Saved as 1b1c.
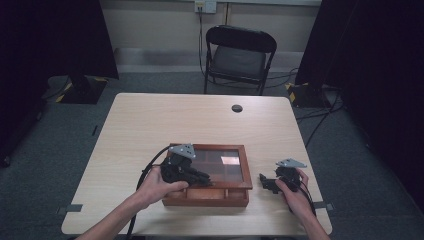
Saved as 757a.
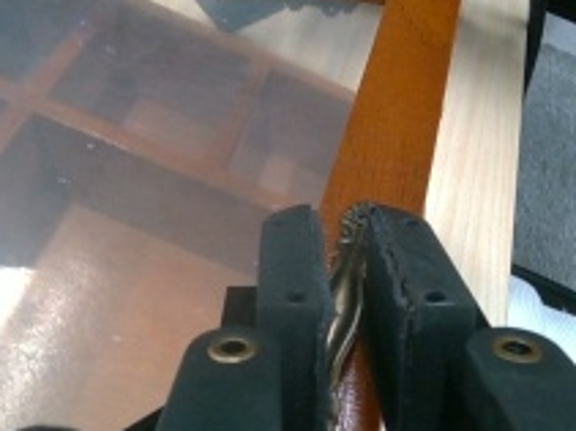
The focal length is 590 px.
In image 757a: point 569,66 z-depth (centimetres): 168
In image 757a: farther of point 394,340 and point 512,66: point 512,66
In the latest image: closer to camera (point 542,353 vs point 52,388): point 542,353
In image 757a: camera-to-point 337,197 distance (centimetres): 15
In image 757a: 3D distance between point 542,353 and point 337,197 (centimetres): 9
